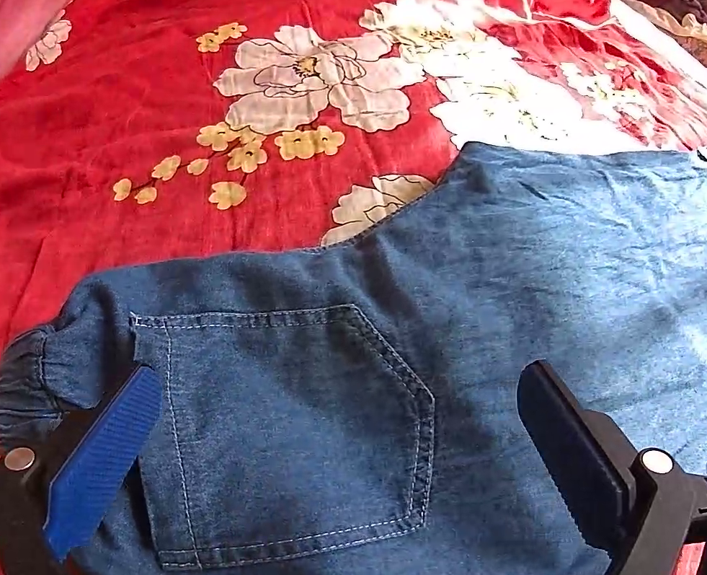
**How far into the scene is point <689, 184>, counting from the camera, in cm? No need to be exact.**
25 cm

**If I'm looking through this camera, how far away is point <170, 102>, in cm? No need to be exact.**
30 cm

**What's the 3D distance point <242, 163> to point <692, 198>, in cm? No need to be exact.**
31 cm

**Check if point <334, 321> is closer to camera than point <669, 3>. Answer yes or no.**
yes

